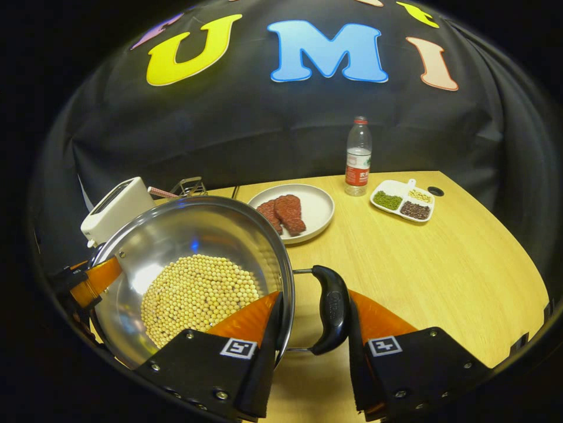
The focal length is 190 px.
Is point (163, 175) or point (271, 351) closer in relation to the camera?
point (271, 351)

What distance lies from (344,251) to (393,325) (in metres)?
0.27

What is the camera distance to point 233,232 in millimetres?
217

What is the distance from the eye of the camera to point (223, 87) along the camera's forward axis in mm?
409

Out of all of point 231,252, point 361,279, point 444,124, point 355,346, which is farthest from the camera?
point 444,124

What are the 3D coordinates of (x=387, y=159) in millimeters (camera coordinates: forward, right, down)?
(529, 346, -201)

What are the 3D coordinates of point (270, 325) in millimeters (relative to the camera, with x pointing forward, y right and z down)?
(89, -9, 73)

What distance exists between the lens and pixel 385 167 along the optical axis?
548mm

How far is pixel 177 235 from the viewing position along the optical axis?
0.24 m

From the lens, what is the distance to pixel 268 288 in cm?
18.1

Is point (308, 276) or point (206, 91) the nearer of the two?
point (308, 276)

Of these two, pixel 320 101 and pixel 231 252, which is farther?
pixel 320 101

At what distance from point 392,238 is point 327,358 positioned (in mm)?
282

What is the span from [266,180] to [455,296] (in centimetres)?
60.7

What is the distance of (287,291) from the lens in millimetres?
122

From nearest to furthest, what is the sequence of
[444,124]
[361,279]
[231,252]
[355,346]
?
[355,346], [231,252], [361,279], [444,124]

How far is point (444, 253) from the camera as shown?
25.7cm

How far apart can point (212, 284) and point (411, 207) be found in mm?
444

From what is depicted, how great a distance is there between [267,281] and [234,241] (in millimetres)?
69

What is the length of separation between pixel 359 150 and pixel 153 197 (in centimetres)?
69.4

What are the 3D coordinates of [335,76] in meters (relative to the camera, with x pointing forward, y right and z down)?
(0.385, 0.133, -0.439)

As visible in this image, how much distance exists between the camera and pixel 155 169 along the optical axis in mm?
552

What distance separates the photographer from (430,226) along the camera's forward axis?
324mm
